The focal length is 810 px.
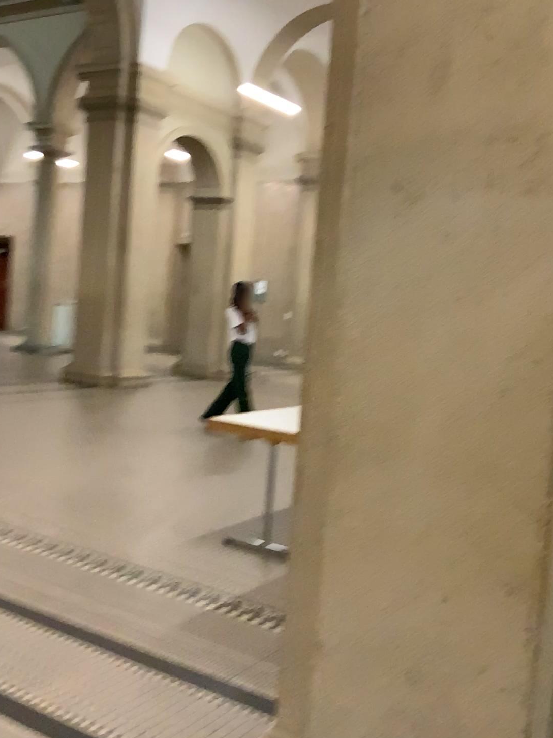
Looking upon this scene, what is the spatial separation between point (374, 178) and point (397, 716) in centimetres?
125

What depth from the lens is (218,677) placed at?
3.15 m

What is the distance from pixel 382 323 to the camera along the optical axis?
1.90 m

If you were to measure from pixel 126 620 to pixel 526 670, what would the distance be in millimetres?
2294

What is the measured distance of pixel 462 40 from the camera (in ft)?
5.83

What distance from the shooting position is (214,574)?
4288mm

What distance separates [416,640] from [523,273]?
0.86 metres

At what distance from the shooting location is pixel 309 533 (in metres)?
2.09

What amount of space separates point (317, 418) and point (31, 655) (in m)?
1.90

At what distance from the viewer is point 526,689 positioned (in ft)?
5.77

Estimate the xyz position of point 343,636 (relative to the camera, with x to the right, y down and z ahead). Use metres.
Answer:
(0.16, 0.64, 1.97)

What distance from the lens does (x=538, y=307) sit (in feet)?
5.61

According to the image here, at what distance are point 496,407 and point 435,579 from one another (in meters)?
0.42

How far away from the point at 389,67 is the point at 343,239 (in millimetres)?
410

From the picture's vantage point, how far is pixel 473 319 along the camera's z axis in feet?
5.85

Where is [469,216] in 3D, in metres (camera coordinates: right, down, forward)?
(0.43, -0.34, 1.78)

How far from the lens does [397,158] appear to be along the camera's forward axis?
1869 millimetres

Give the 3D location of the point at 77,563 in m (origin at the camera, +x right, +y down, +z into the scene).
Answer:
(-1.05, 1.02, 4.34)
